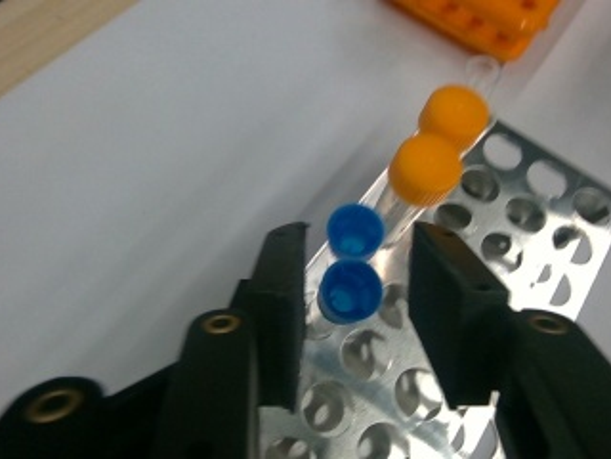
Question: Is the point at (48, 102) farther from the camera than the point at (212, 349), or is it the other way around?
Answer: The more distant is the point at (48, 102).

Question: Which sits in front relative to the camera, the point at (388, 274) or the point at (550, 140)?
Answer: The point at (388, 274) sits closer.

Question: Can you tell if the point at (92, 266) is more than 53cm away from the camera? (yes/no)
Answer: no

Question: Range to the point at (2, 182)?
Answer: About 25.2cm from the camera.

